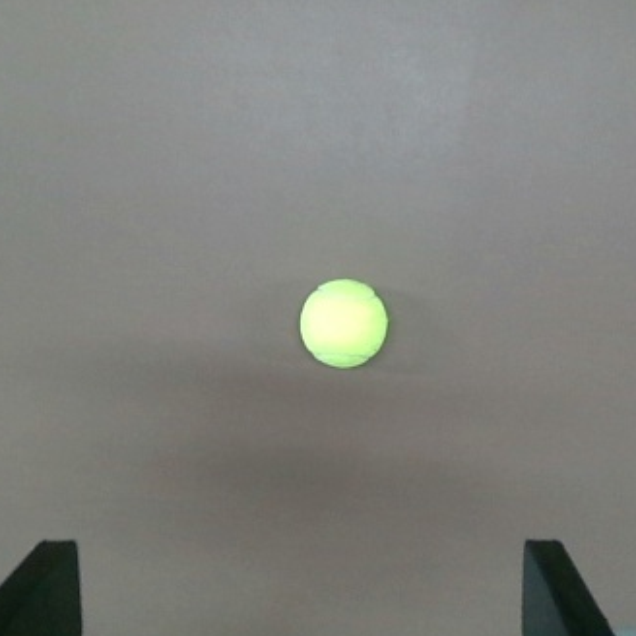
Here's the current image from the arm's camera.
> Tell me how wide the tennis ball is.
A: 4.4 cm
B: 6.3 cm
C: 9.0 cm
B
